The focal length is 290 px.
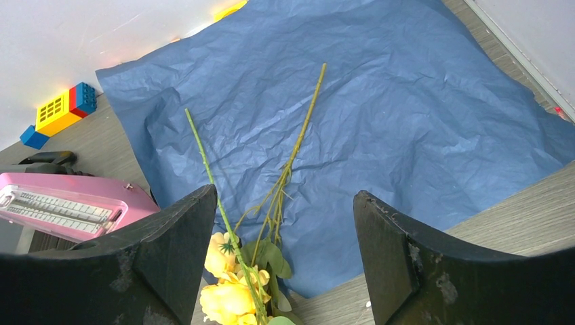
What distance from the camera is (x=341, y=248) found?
0.358 m

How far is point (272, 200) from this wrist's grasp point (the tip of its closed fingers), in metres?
0.269

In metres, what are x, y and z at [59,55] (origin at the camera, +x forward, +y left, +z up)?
(0.580, 0.460, 0.215)

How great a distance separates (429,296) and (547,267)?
34mm

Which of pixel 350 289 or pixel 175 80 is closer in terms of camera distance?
pixel 350 289

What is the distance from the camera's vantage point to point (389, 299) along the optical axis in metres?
0.099

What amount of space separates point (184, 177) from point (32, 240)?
0.800 ft

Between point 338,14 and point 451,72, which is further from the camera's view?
point 338,14

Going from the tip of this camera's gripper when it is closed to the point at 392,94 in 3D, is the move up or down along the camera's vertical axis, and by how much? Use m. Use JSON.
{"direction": "up", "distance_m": 0.114}

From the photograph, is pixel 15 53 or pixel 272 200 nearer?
pixel 272 200

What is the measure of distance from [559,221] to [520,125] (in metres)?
0.110

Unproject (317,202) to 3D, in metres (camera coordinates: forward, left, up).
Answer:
(0.402, -0.039, -0.053)

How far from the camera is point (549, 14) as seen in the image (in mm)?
343

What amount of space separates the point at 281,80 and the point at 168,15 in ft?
0.940

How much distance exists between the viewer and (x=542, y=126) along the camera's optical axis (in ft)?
1.067

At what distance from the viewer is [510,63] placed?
383mm

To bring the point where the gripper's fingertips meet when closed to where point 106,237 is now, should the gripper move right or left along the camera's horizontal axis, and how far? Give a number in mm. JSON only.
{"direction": "left", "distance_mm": 51}

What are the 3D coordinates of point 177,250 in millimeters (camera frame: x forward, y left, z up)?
(102, 39, -31)

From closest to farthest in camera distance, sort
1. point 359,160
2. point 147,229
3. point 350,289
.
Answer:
point 147,229 < point 350,289 < point 359,160

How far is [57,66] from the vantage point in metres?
0.597

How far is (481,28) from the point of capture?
41.4cm

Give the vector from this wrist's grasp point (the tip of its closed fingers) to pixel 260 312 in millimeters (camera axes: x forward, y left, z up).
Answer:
(180, 29, -152)

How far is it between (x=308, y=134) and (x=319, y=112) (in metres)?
0.039

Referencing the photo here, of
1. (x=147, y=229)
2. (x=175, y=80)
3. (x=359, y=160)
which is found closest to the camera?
(x=147, y=229)

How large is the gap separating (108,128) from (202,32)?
0.924 ft

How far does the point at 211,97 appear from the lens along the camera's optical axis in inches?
20.42

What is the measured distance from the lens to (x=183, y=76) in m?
0.535
